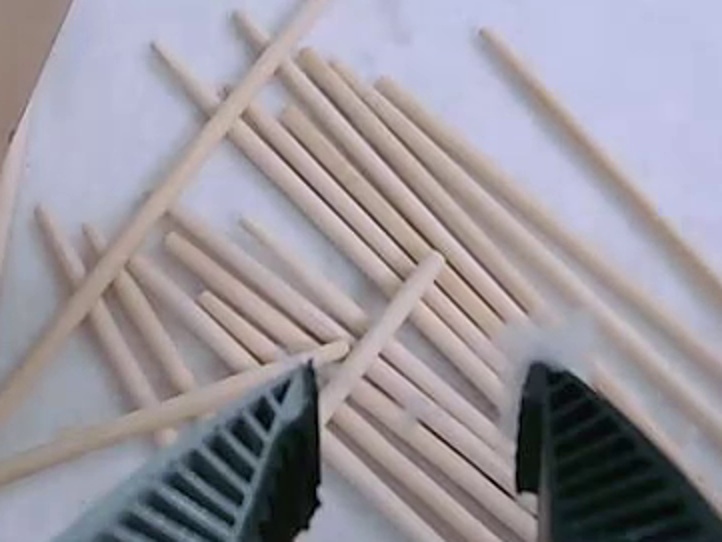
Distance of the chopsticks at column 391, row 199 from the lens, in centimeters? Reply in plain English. I'd say 21.4 cm.
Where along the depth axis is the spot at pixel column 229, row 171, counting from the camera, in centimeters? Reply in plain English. The camera is 21.0 cm from the spot at pixel column 229, row 171.
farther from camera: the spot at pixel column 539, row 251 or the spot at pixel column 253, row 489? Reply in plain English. I'd go with the spot at pixel column 539, row 251.
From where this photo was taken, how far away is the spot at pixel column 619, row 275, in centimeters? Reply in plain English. Close to 21.6 cm.
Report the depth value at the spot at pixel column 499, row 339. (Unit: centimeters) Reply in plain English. 20.9 cm, roughly.
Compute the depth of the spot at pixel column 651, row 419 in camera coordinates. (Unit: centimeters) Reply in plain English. The depth is 21.2 cm.
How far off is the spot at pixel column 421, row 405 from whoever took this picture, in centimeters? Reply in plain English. Maybe 20.1 cm.
